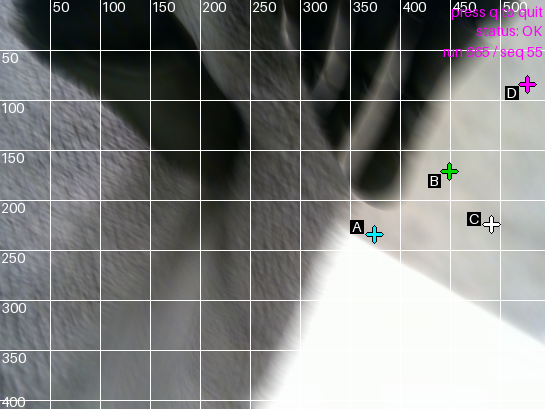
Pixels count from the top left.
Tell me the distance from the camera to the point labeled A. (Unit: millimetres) 712
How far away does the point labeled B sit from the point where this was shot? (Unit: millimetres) 606
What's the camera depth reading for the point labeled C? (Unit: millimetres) 583
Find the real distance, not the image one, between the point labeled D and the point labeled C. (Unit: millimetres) 232
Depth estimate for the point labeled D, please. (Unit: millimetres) 520
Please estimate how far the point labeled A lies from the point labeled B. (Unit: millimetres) 194
